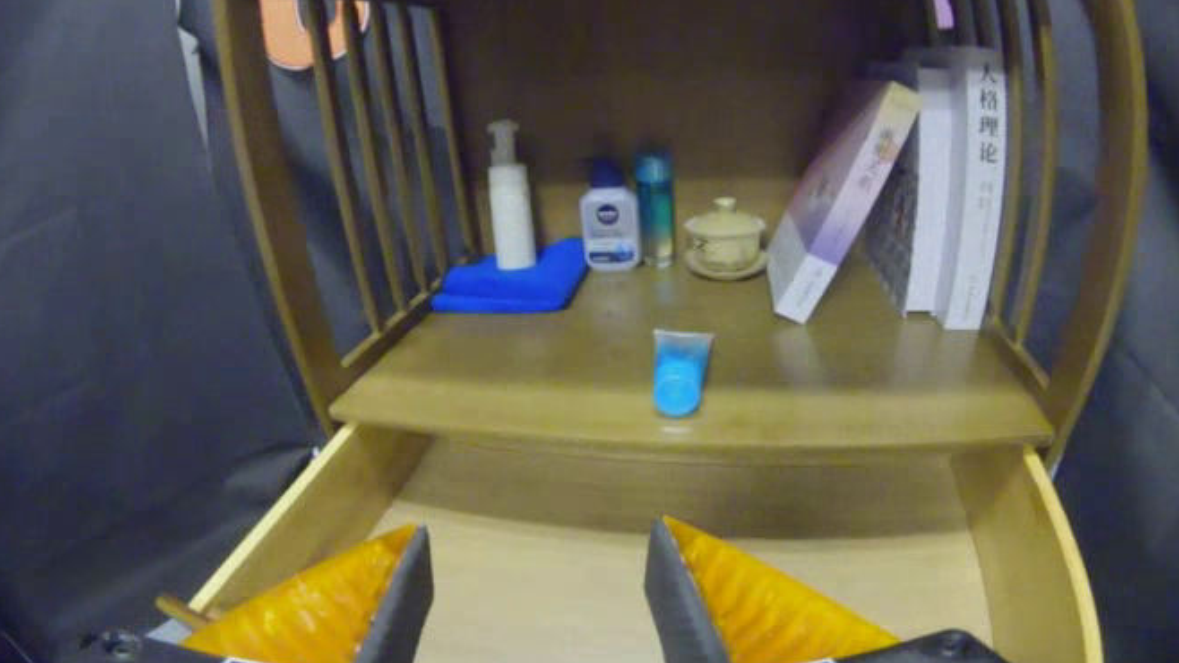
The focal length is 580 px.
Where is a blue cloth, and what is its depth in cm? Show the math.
Location: (484, 289)
Edges: (431, 303), (585, 268)
Apparent size = √((585 - 431)² + (303 - 268)²) = 158 px
Real size ≈ 16.7 cm
Distance = focal length · real size / apparent size = 580 · 16.7 / 158 = 61.3 cm
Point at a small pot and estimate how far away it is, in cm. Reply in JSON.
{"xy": [722, 230], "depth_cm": 55.4}
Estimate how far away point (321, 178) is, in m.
1.10
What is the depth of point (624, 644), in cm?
31.3
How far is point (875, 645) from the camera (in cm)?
7.2
